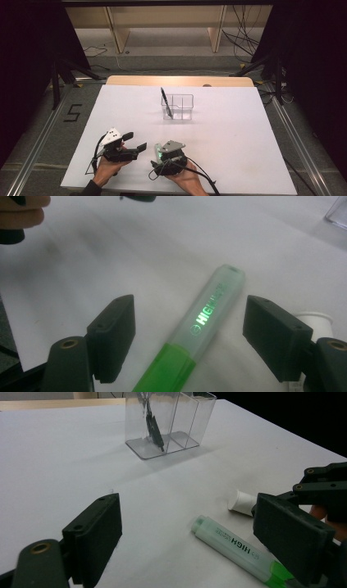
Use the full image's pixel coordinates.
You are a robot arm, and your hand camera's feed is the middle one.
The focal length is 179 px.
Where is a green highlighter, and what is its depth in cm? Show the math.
Pixel: (207, 327)
Opposite edges: (178, 325), (207, 345)
Span in pixels = √((207 - 178)² + (345 - 325)²) = 35 px
Real span ≈ 2.4 cm
Depth = focal length × real span / span in pixels = 179 × 2.4 / 35 = 12.3 cm
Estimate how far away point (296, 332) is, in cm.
6.4
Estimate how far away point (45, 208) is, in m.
0.230
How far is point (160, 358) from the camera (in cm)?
10.9
